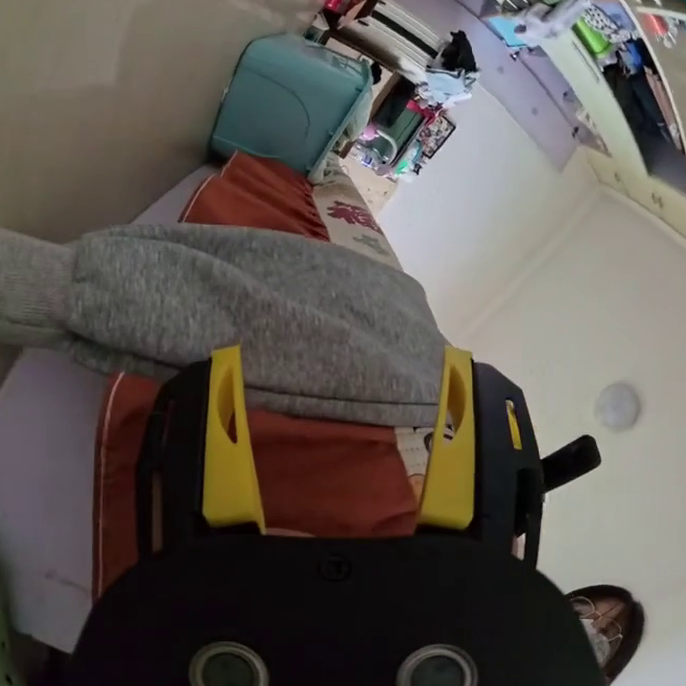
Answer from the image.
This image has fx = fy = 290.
Input: Depth check: which is nearer the camera, the surface at (332,75) or the surface at (412,119)?
A) the surface at (332,75) B) the surface at (412,119)
Output: A) the surface at (332,75)
Input: Depth check: which is nearer the camera, the surface at (513,154) or the surface at (331,118)?
A) the surface at (513,154) B) the surface at (331,118)
Output: B) the surface at (331,118)
Input: Depth check: which is nearer the camera, the surface at (383,168) or the surface at (263,100)?
A) the surface at (383,168) B) the surface at (263,100)
Output: B) the surface at (263,100)
Input: Under 2000 mm from the camera, the surface at (393,85)?
A) No B) Yes
Output: B) Yes
Input: Find the distance between the surface at (331,118) and the surface at (383,168).
A) 1308 mm B) 883 mm
Output: A) 1308 mm
